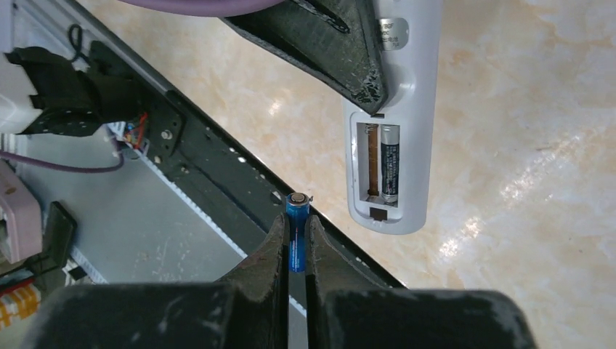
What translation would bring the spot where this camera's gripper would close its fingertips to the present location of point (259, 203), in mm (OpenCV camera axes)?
(-58, 14, 251)

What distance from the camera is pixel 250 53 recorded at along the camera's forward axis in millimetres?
346

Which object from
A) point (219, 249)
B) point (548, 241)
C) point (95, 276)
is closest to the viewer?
point (548, 241)

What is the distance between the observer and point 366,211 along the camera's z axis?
0.175 m

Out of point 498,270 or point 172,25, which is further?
point 172,25

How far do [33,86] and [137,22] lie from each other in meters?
0.158

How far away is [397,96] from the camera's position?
0.138 metres

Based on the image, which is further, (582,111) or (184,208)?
(184,208)

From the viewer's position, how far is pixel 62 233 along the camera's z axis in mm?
649

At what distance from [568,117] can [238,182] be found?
1.109 feet

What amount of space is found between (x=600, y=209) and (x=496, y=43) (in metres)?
0.153

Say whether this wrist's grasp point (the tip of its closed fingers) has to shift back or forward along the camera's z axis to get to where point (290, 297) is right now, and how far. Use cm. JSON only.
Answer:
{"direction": "back", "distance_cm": 6.7}

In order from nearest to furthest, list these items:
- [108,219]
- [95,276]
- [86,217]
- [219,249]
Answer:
[219,249] → [108,219] → [86,217] → [95,276]

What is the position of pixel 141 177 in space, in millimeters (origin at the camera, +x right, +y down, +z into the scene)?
(-265, 2, 496)

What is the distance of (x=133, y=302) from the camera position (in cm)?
3.3

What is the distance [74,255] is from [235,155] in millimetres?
551

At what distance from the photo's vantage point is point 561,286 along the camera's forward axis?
27.0 centimetres

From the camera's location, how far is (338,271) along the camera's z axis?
0.268ft

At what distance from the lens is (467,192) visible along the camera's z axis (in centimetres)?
28.4

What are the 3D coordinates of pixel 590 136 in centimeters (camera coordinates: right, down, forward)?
(21.1, -3.0, 23.3)

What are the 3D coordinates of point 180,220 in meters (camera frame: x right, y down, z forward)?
(-0.195, 0.067, 0.479)

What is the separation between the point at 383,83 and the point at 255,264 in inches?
3.52

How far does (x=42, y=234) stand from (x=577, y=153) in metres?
0.967

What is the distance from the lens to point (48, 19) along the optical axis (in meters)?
0.493

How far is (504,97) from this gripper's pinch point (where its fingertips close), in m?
0.208

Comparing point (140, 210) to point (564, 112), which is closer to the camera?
point (564, 112)

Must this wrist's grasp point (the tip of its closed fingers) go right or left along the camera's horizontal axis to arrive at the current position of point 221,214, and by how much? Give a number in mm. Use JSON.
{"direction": "left", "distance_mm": 116}
